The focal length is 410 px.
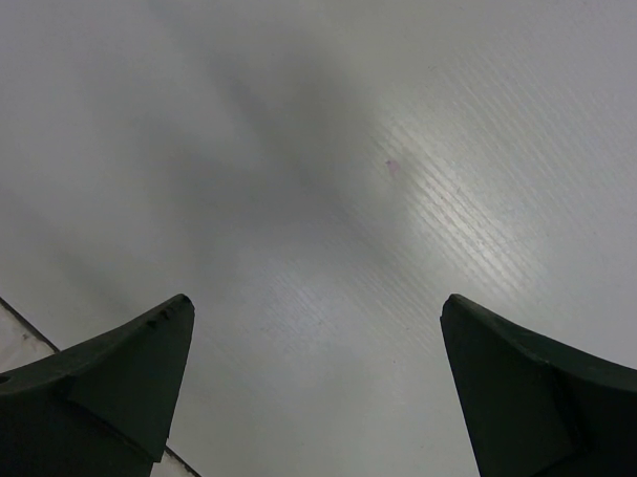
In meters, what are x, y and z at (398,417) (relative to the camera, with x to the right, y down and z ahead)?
(0.056, 0.125, 0.286)

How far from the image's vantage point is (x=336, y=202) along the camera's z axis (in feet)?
0.84

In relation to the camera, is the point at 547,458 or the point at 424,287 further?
the point at 424,287

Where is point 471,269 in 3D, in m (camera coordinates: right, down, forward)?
(0.096, 0.020, 0.257)

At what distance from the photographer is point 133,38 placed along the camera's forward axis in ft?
0.79

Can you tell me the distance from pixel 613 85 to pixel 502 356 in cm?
20.8

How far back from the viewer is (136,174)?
0.26 m

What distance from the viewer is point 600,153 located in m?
0.23

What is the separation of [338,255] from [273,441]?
0.493 feet

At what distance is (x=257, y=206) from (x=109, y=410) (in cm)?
18.0

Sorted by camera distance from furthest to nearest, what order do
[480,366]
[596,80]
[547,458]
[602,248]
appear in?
1. [602,248]
2. [596,80]
3. [480,366]
4. [547,458]

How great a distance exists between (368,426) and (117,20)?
307 mm

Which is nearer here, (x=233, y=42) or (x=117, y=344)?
(x=117, y=344)

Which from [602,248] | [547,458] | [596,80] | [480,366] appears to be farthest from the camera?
[602,248]

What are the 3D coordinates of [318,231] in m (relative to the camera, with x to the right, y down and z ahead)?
(0.000, -0.005, 0.260)

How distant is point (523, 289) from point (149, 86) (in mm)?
262

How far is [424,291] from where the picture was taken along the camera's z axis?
0.863 feet

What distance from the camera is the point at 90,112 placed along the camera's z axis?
25.4 centimetres

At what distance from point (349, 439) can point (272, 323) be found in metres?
0.10

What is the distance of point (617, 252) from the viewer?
0.25 meters

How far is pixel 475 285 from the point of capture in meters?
0.26

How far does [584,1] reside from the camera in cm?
21.8
